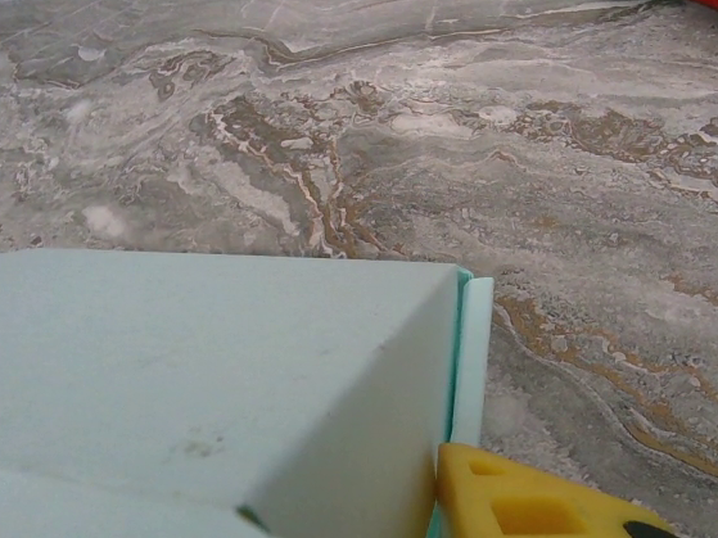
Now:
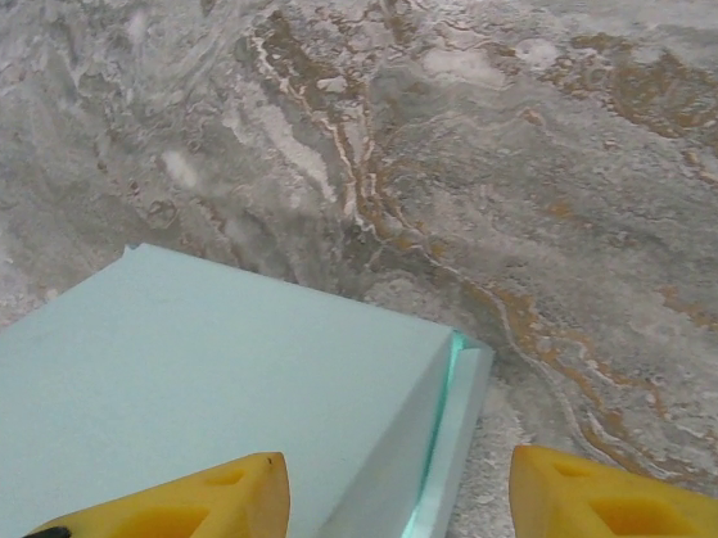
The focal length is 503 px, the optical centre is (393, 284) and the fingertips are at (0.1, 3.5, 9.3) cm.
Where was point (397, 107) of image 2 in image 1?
[367, 156]
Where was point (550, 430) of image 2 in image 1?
[590, 437]
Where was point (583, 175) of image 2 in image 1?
[563, 194]
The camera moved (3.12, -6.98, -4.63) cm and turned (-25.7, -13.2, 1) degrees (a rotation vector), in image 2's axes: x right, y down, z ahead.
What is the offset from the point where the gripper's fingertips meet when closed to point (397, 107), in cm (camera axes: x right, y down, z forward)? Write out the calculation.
In image 1: (367, 156)
Lens distortion: small
Without the rotation = (367, 156) rotated by (25.7, 13.2, -1) degrees = (490, -144)
Shift in y = -144 − 107 = -251 px
Pixels from centre = -144 − 284 = -428 px
Depth = (focal length × move down − pixels from centre × move ahead) / shift = (503 × (-6.98) − (-428) × (-4.63)) / (-251) = (-3510.94 − 1981.64) / (-251) = -5492.58 / (-251) = 21.9 cm
Right of the camera = (x − centre x) × depth / focal length = (397 − 393) × 21.9 / 503 = 0.2 cm
Down from the camera = (y − centre y) × depth / focal length = (107 − 284) × 21.9 / 503 = -7.7 cm
Offset = (right, down, depth) − fingertips = (0.2, -7.7, 21.9) − (0.1, 3.5, 9.3) = (0.1, -11.2, 12.6) cm
Is that point where the fingertips would close? no
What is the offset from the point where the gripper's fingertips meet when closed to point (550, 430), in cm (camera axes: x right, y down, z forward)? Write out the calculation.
In image 1: (590, 437)
Lens distortion: small
Without the rotation = (590, 437) rotated by (25.7, 13.2, -1) degrees = (732, 205)
Shift in y = 205 − 430 = -225 px
Pixels from centre = 205 − 284 = -79 px
Depth = (focal length × move down − pixels from centre × move ahead) / shift = (503 × (-6.98) − (-79) × (-4.63)) / (-225) = (-3510.94 − 365.77) / (-225) = -3876.71 / (-225) = 17.2 cm
Right of the camera = (x − centre x) × depth / focal length = (550 − 393) × 17.2 / 503 = 5.4 cm
Down from the camera = (y − centre y) × depth / focal length = (430 − 284) × 17.2 / 503 = 5.0 cm
Offset = (right, down, depth) − fingertips = (5.4, 5.0, 17.2) − (0.1, 3.5, 9.3) = (5.3, 1.5, 7.9) cm
Is that point where the fingertips would close? no
